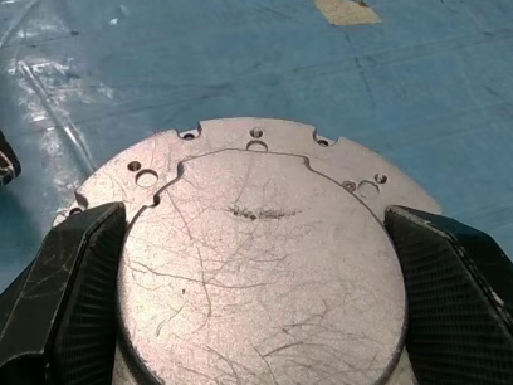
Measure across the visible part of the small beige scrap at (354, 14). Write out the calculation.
Real size ≈ 2.8 cm
Endpoints: (315, 6), (379, 19)
Size in pixels = √((379 − 315)² + (19 − 6)²) = 65 px
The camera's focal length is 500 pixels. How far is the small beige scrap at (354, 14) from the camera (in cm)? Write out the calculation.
Distance = focal length × real size ÷ size in pixels = 500 × 2.8 ÷ 65 = 21.5 cm
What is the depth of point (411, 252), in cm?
9.1
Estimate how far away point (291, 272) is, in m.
0.09
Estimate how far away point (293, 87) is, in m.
0.19
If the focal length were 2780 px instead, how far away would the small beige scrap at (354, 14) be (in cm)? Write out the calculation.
Distance = focal length × real size ÷ size in pixels = 2780 × 2.8 ÷ 65 = 119.8 cm
